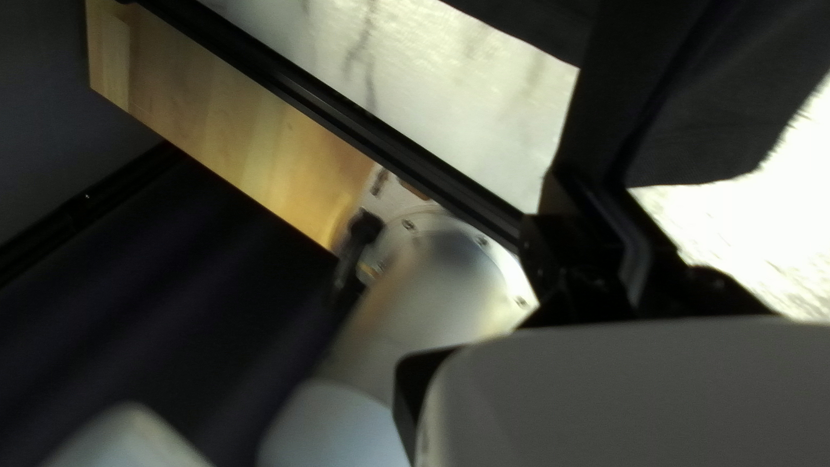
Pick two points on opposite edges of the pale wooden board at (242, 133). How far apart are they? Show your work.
Real size: about 28.8 cm
Edge pixels: (87, 29), (353, 207)
Size in pixels = sqrt((353 - 87)^2 + (207 - 29)^2) = 320 px
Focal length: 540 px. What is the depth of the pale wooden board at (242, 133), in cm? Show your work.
Distance = focal length * real size / size in pixels = 540 * 28.8 / 320 = 48.6 cm
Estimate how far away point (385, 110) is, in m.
0.365
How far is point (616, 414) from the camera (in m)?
0.065
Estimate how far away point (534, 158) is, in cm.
33.2
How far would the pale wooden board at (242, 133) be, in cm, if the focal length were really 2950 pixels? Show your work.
Distance = focal length * real size / size in pixels = 2950 * 28.8 / 320 = 265.5 cm
